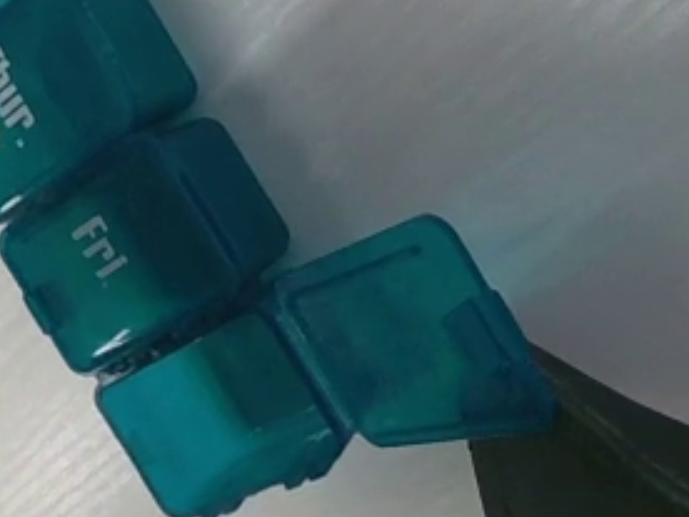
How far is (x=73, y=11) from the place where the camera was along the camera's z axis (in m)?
0.138

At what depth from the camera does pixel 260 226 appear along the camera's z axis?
0.151 m

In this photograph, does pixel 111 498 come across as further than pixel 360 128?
Yes

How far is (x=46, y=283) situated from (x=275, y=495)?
0.191 feet

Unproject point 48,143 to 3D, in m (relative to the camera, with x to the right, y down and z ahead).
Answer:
(-0.045, -0.018, 0.146)

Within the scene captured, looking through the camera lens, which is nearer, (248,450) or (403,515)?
(248,450)

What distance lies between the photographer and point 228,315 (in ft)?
0.482

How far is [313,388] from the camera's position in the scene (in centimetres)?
13.9

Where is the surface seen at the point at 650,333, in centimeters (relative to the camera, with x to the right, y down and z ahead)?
(4.3, 1.0, 14.6)

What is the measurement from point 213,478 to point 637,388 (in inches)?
2.50

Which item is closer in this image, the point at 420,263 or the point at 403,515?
the point at 420,263

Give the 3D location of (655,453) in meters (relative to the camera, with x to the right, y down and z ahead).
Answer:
(0.029, 0.019, 0.099)

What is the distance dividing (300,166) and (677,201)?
5.5cm

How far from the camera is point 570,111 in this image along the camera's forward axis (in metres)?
0.140

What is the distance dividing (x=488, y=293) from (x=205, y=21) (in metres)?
0.069

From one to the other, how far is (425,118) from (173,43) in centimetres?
4.2

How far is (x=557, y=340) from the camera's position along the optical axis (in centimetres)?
15.1

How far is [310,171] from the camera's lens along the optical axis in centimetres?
15.6

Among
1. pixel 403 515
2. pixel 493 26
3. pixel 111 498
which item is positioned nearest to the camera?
pixel 493 26

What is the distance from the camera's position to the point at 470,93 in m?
0.144

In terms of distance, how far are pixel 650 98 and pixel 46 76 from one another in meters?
0.085

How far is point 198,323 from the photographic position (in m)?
0.148

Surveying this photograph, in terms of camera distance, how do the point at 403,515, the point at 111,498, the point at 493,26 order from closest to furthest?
1. the point at 493,26
2. the point at 403,515
3. the point at 111,498
